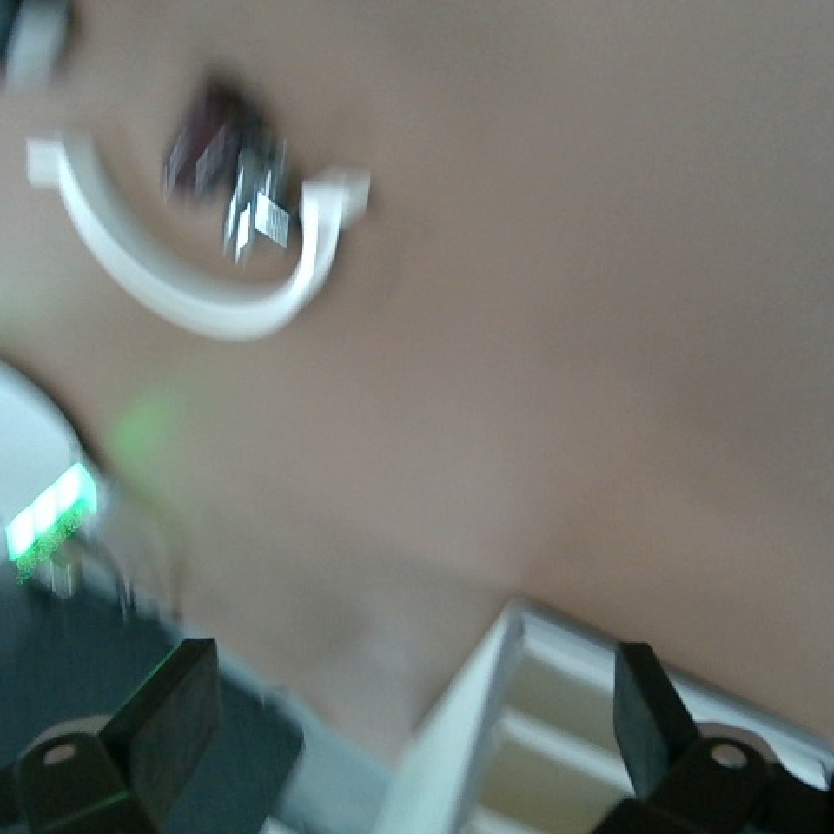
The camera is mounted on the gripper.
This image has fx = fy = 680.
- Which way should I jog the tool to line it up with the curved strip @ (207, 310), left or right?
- left
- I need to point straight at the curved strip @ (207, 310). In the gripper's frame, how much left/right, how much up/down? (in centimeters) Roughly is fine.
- left by 14 centimeters, then up by 11 centimeters
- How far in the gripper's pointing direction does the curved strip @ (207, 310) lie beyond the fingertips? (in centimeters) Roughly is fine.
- 24 centimeters
